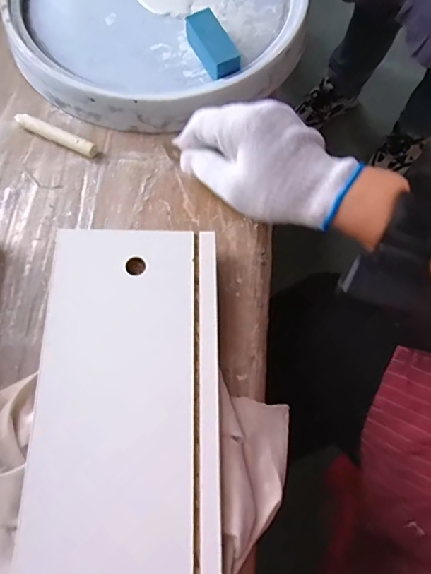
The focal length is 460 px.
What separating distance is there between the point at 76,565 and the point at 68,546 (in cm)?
1.2

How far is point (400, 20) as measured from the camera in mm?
929

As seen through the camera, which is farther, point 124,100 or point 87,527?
point 124,100

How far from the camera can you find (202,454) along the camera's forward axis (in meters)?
0.302

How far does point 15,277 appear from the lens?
1.207 ft

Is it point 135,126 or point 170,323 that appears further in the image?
point 135,126

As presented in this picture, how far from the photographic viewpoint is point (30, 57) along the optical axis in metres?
0.397

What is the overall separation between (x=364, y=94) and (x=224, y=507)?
1662 millimetres

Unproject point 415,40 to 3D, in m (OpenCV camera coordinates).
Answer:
(0.422, -0.521, 0.934)

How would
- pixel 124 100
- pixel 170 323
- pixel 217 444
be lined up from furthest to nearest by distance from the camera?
pixel 124 100 > pixel 170 323 > pixel 217 444

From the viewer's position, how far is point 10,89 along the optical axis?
0.425 metres

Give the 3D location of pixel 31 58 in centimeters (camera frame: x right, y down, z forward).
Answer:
(-16.5, -20.5, 39.7)

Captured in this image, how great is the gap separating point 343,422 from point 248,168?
0.302m

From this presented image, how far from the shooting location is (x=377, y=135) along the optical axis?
52.66 inches

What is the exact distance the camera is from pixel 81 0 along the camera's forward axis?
1.448 feet

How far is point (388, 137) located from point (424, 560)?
117.1 centimetres

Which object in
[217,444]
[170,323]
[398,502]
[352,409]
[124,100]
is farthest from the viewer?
[352,409]

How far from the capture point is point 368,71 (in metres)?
1.276

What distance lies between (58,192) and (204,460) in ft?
0.811

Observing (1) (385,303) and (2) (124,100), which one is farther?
(2) (124,100)

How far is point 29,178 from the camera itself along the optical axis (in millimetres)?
394

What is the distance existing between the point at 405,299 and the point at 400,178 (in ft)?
0.276

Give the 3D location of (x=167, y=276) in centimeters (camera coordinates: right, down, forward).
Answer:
(-3.5, -0.8, 34.1)
